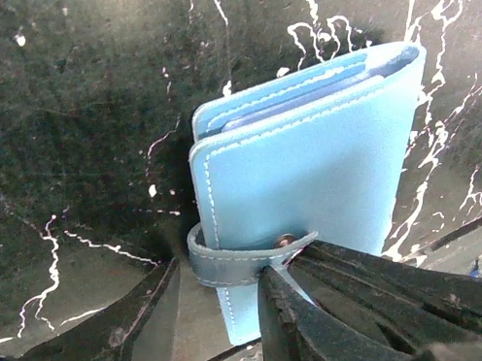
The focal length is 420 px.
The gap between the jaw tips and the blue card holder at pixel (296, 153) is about 5.4 centimetres.
